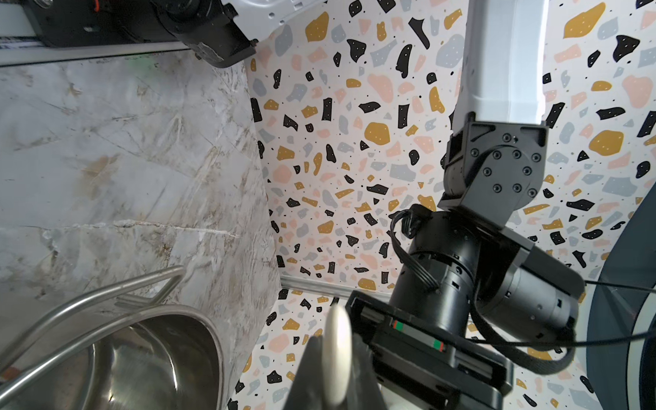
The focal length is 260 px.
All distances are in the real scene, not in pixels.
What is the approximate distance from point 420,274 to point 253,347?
75.1 cm

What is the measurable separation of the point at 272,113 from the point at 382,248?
0.49 meters

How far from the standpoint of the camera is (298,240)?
85.7 cm

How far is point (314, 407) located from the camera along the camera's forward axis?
0.205 ft

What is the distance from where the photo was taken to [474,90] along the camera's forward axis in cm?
20.7

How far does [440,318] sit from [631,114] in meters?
0.69

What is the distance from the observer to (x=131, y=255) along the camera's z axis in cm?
34.9

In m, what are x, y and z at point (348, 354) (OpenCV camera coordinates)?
(0.006, 0.039, 0.071)

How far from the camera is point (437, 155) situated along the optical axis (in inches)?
24.69

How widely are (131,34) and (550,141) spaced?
78.0cm

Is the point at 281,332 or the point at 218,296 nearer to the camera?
the point at 218,296

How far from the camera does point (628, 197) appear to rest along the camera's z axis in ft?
1.91

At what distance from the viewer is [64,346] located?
0.14 metres

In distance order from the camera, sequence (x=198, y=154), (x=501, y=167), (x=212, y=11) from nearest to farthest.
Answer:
1. (x=501, y=167)
2. (x=212, y=11)
3. (x=198, y=154)

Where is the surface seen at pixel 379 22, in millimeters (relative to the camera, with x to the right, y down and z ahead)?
(107, -349, 516)

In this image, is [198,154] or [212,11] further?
[198,154]

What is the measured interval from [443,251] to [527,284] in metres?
0.07

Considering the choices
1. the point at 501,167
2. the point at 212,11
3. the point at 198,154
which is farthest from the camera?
the point at 198,154

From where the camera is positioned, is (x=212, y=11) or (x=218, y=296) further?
(x=218, y=296)

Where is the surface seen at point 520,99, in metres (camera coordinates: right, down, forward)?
(0.153, -0.078, 0.196)

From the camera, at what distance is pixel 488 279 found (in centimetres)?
21.2

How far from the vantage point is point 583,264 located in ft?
2.27

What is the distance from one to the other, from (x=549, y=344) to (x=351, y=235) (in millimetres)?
625
